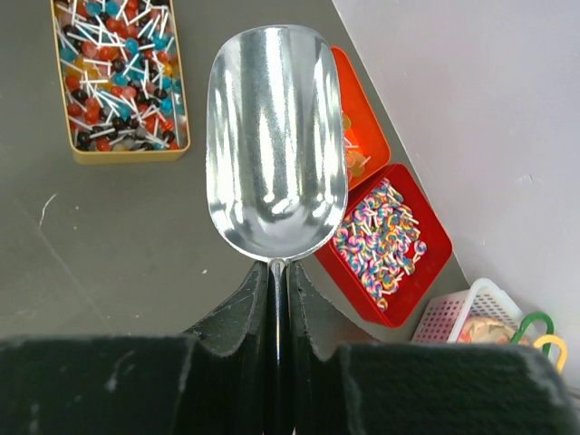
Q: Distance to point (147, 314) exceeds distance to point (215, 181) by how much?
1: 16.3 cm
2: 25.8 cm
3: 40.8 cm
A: 2
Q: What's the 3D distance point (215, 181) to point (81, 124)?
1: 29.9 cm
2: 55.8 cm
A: 1
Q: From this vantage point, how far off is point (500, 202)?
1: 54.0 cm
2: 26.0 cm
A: 1
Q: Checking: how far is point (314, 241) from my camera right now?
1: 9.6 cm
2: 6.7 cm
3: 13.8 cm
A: 3
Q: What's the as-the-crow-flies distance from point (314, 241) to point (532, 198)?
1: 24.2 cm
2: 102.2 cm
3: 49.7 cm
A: 3
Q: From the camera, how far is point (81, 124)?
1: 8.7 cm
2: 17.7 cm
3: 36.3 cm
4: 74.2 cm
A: 3
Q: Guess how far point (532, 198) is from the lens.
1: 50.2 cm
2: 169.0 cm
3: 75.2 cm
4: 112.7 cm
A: 1
